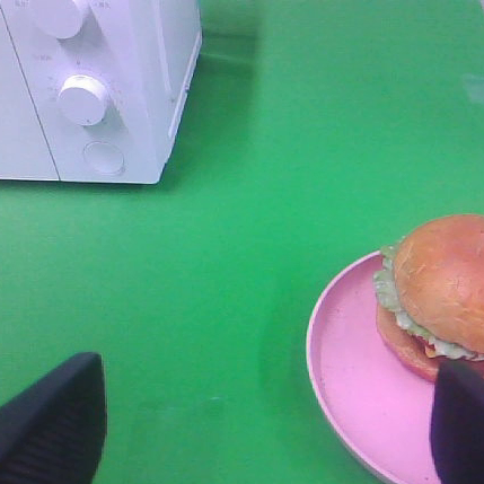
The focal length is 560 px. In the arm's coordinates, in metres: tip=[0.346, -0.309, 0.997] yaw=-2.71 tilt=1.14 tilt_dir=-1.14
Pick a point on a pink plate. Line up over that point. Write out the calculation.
Pink plate: at (363, 390)
Where the gripper would land: below the picture
Error right in the picture ≈ 0.070 m
Error up in the picture ≈ 0.135 m
Picture right, in the arm's axes = (cos(yaw), sin(yaw)) = (cos(-2.71), sin(-2.71)) = (-0.908, -0.418)
Picture up, in the arm's axes = (-sin(yaw), cos(yaw)) = (0.418, -0.908)
Move = error right × picture right + error up × picture up = 0.070 × (-0.908, -0.418) + 0.135 × (0.418, -0.908) = (-0.007, -0.152) m
New position = tip + move = (0.346, -0.309) + (-0.007, -0.152) = (0.339, -0.461) m
Length of the move = √((-0.007)² + (-0.152)²) = 0.152 m
Lined up to begin with (within 0.02 m)? 0.152 ≥ 0.02, so no
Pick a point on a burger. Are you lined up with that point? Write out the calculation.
Burger: at (469, 296)
Where the gripper would land: below the picture
Error right in the picture ≈ 0.124 m
Error up in the picture ≈ 0.154 m
Picture right, in the arm's axes = (cos(yaw), sin(yaw)) = (cos(-2.71), sin(-2.71)) = (-0.908, -0.418)
Picture up, in the arm's axes = (-sin(yaw), cos(yaw)) = (0.418, -0.908)
Move = error right × picture right + error up × picture up = 0.124 × (-0.908, -0.418) + 0.154 × (0.418, -0.908) = (-0.048, -0.192) m
New position = tip + move = (0.346, -0.309) + (-0.048, -0.192) = (0.298, -0.501) m
Length of the move = √((-0.048)² + (-0.192)²) = 0.198 m
Lined up (within 0.02 m)? 0.198 ≥ 0.02, so no
